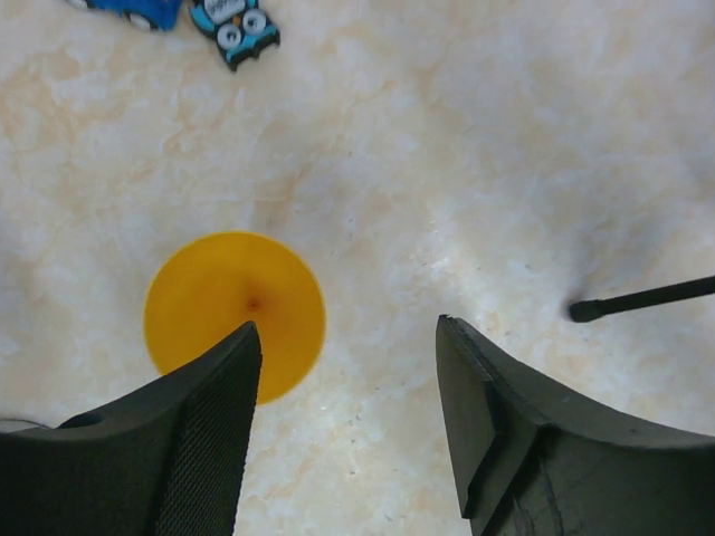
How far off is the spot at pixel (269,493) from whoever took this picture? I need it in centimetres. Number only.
38.2
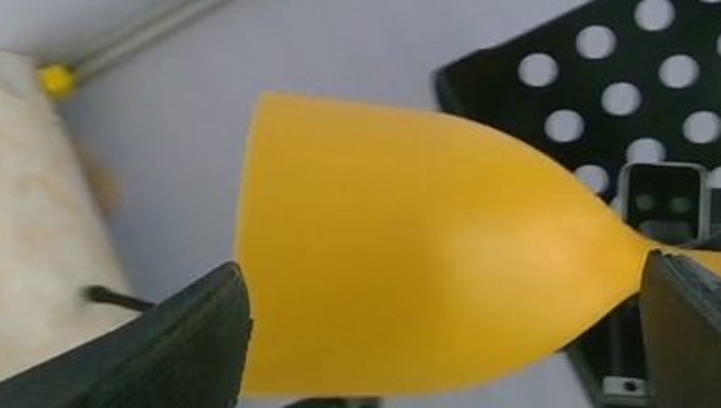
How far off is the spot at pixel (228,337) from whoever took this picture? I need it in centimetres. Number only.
13.7
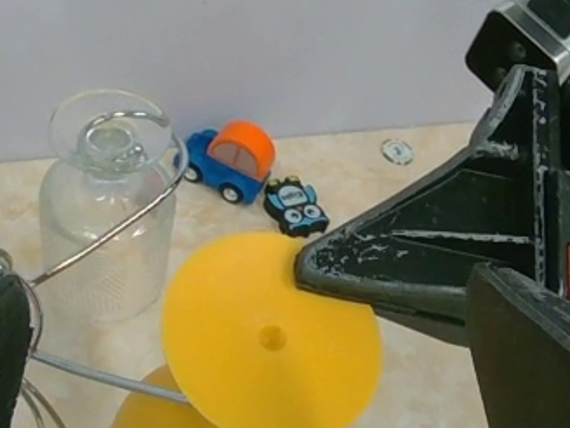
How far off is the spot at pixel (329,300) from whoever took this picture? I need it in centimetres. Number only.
25.7
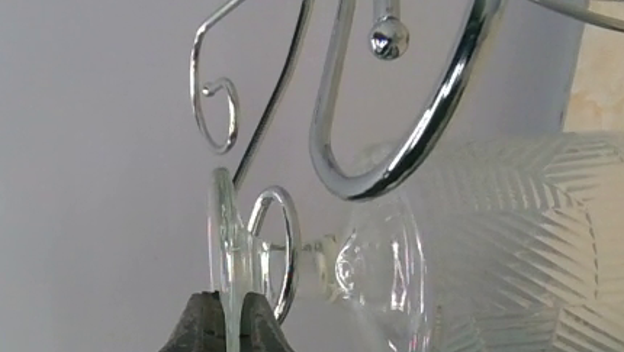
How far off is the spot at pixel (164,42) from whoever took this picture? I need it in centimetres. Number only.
48.4
